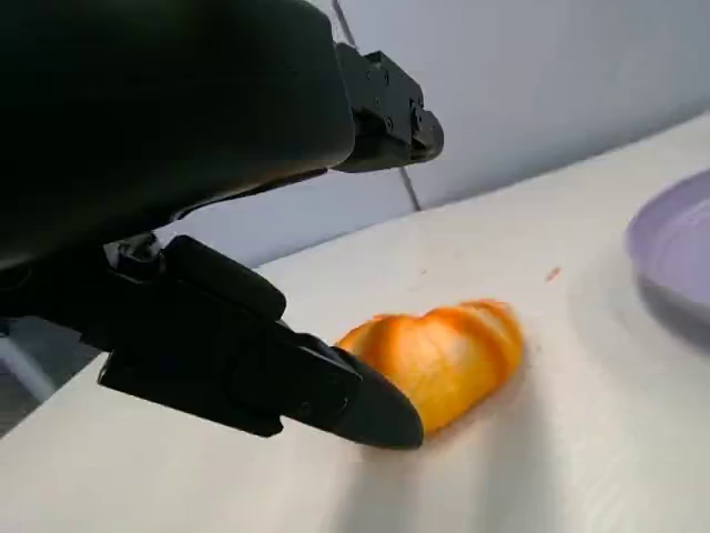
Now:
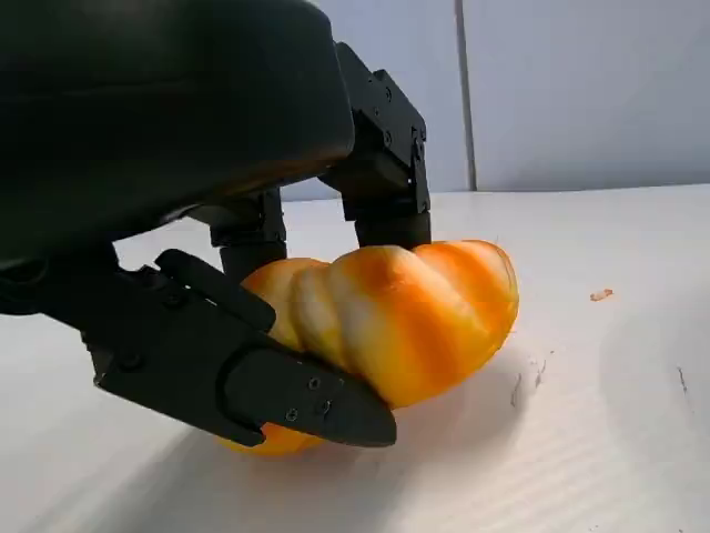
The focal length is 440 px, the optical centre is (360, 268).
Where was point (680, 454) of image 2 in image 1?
[635, 367]
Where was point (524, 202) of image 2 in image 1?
[465, 210]
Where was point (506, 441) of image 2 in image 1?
[535, 396]
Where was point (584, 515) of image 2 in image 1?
[597, 421]
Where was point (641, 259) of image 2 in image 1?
[569, 237]
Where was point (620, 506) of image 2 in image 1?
[614, 408]
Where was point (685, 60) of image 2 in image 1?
[548, 74]
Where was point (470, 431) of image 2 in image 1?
[510, 398]
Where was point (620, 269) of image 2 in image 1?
[558, 250]
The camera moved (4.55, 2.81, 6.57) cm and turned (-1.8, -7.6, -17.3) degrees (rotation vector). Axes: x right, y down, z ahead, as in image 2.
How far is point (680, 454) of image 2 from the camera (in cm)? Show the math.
Same point in image 1: (635, 367)
Lens distortion: small
Without the rotation = (635, 367) rotated by (1.8, 7.6, 17.3) degrees = (674, 454)
Parallax in x = 674 - 680 = -6 px, too small to triangulate
Depth by eye ≈ 12.6 cm
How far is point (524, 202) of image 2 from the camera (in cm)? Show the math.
Same point in image 1: (465, 210)
Lens distortion: small
Without the rotation = (465, 210) rotated by (1.8, 7.6, 17.3) degrees = (544, 238)
Parallax in y = 238 - 202 = 36 px
Pixels from centre = 238 - 268 = -30 px
Depth = (focal length × move down - pixels from centre × move ahead) / parallax = (440 × 2.81 - (-30) × 6.57) / 36 = (1236.4 - (-197.1)) / 36 = 1433.5 / 36 = 39.8 cm
